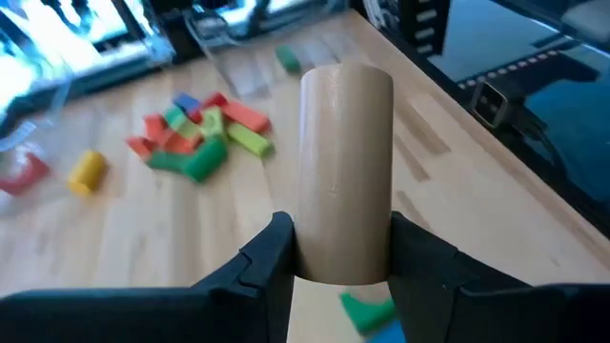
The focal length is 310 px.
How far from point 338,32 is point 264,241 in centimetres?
60.0

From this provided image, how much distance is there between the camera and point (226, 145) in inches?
17.20

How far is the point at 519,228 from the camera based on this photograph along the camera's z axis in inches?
11.50

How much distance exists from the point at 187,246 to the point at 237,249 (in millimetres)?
62

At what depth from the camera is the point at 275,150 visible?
0.42 meters

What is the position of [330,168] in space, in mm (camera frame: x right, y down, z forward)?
(6, -2, 83)

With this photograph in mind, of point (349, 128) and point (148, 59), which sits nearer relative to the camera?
point (349, 128)

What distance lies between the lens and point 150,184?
0.43 metres

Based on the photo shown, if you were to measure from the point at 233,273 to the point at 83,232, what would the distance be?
0.43 m

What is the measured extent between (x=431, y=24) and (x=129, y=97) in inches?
26.63

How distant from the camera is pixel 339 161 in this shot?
0.271ft

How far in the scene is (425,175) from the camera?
1.149 feet

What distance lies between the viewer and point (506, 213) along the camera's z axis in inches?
11.95

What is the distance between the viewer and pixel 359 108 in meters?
0.08

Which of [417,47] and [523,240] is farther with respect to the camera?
[417,47]

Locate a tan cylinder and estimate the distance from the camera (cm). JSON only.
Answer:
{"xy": [346, 172], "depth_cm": 8.2}

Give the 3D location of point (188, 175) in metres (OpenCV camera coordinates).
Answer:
(-0.154, 0.002, 0.396)

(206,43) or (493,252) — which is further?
(206,43)
